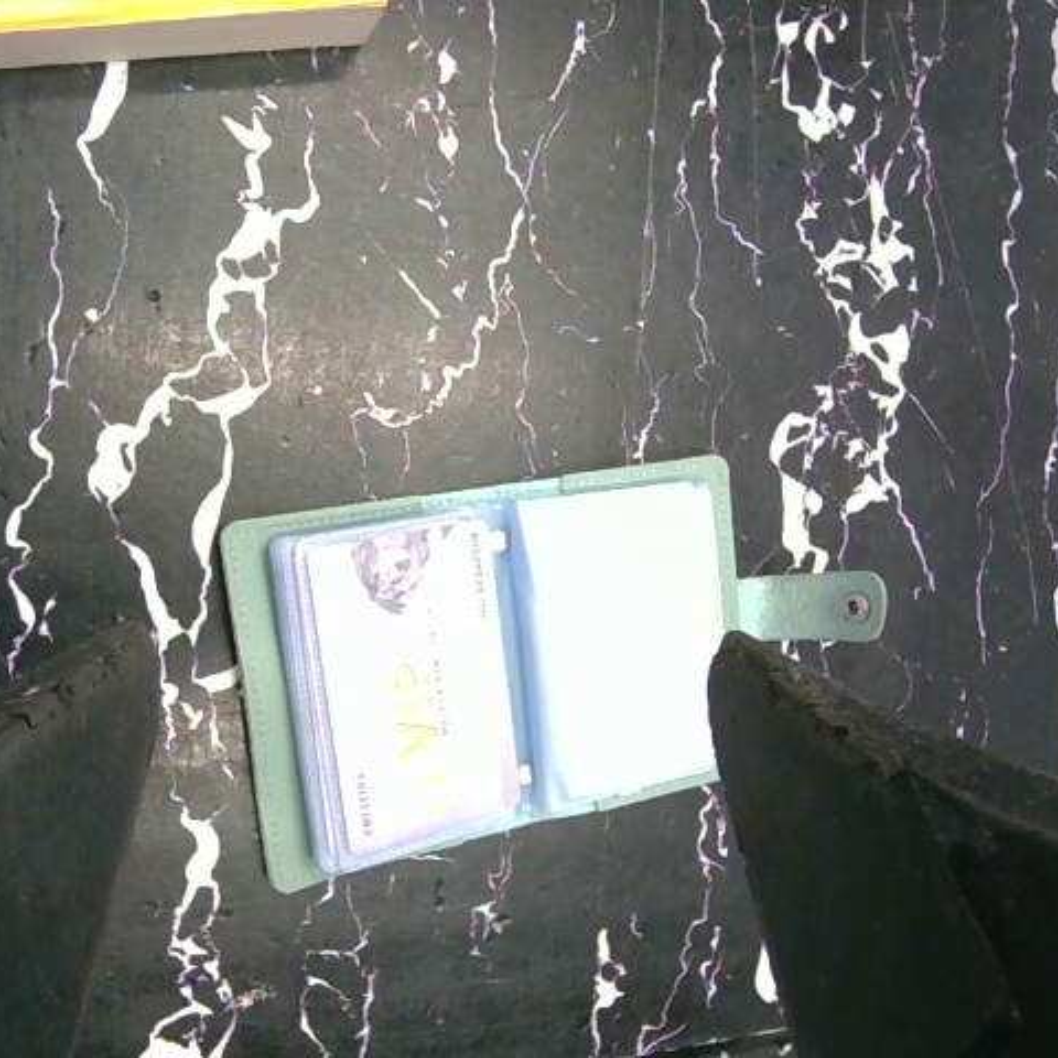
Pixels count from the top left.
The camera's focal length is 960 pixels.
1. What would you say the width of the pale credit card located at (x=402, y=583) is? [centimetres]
5.4 cm
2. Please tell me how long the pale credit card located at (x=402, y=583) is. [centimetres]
8.7 cm
